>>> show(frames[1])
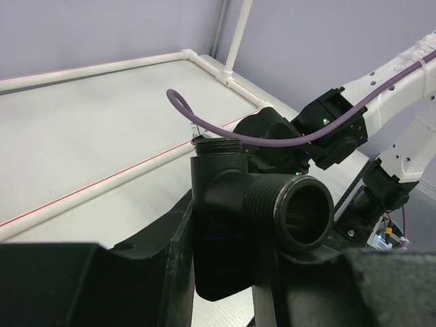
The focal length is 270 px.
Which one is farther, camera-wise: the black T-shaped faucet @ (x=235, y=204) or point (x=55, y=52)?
Point (x=55, y=52)
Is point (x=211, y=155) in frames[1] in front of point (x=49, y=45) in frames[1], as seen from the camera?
Yes
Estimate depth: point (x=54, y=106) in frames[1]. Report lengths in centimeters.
61.9 cm
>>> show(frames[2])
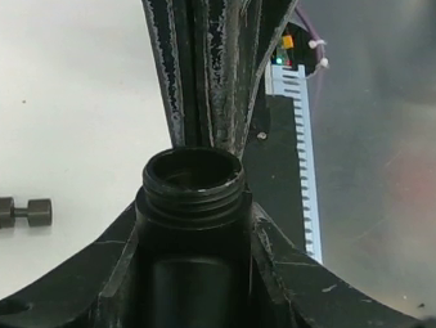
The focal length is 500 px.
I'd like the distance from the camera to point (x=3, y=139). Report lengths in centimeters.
46.2 cm
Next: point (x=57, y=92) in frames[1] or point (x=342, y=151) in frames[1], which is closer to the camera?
Point (x=342, y=151) in frames[1]
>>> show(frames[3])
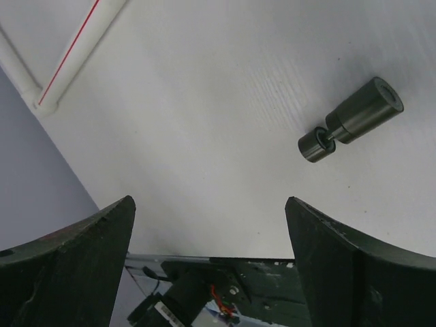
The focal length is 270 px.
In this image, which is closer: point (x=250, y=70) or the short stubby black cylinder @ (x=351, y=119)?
The short stubby black cylinder @ (x=351, y=119)
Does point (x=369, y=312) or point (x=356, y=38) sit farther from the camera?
Point (x=356, y=38)
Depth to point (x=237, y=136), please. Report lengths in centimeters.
26.8 cm
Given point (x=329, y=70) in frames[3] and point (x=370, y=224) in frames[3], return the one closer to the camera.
Point (x=329, y=70) in frames[3]
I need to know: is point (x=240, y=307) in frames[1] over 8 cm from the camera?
No
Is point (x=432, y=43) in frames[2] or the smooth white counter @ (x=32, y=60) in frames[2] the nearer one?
The smooth white counter @ (x=32, y=60) in frames[2]
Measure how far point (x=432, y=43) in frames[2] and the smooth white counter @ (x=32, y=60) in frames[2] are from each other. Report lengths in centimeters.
47.6 cm
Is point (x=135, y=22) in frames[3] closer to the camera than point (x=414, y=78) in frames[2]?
Yes
